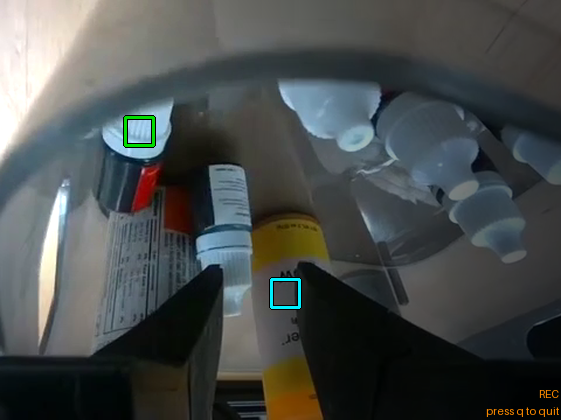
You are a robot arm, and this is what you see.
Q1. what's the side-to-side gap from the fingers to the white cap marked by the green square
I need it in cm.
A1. Estimate: 3.3 centimeters to the left.

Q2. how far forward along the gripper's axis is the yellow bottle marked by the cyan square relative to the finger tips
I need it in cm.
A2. Roughly 2.4 centimeters ahead of the tips.

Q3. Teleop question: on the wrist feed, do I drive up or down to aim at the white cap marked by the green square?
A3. Head up to aim at the white cap marked by the green square.

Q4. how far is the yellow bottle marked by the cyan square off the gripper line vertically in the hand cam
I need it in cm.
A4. Go 1.9 centimeters down.

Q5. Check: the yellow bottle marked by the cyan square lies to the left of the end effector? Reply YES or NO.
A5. NO

